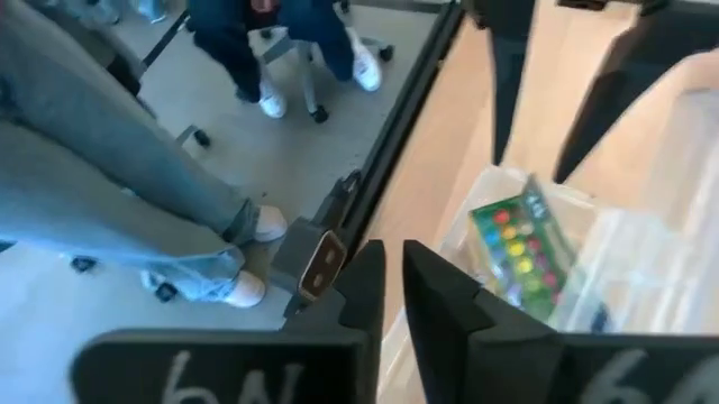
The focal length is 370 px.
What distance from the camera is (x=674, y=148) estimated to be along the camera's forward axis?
0.269m

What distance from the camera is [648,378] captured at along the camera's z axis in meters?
0.036

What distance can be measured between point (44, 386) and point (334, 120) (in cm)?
126.0

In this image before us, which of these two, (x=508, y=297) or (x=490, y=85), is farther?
(x=490, y=85)

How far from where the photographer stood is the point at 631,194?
26.0 cm

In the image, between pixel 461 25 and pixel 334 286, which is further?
pixel 461 25

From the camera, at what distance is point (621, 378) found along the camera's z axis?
0.036m

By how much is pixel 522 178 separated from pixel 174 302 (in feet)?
3.770

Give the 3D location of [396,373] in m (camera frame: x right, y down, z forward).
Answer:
(0.025, 0.113, 0.240)

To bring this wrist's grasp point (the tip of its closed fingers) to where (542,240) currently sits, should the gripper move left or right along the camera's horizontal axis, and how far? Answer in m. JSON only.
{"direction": "right", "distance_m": 0.069}

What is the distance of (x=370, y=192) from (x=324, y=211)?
6.2 centimetres

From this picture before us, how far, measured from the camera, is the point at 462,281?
0.080m

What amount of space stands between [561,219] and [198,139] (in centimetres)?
149.4

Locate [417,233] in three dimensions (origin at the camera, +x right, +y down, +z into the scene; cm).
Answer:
(4.6, 2.4, 28.2)

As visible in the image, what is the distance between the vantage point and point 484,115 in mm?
318

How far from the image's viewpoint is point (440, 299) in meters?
0.074

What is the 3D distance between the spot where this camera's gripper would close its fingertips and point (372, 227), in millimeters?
183

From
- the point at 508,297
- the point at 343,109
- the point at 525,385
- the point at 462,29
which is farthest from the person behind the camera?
the point at 343,109

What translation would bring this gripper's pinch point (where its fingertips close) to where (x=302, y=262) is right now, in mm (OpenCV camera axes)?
(-44, 18, 115)

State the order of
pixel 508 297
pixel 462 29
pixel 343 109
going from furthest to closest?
pixel 343 109 → pixel 462 29 → pixel 508 297

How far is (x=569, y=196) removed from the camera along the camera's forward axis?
0.884 ft

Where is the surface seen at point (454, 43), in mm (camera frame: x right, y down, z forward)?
(97, -159, 364)

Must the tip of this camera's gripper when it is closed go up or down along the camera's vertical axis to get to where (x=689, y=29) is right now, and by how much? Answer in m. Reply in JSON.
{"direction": "up", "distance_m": 0.082}

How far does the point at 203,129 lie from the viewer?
1.528 m

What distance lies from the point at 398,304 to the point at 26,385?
56.10 inches

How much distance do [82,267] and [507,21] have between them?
154.8 cm

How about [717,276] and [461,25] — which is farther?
[461,25]
